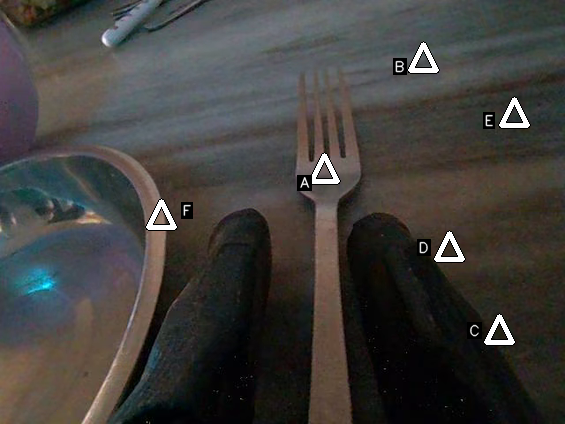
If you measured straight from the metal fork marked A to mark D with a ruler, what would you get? About 2 inches.
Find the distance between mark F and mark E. About 5 inches.
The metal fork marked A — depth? About 5 inches.
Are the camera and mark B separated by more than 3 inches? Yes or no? Yes.
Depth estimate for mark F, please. About 4 inches.
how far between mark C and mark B About 5 inches.
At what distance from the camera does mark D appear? About 4 inches.
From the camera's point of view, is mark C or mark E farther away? Mark E.
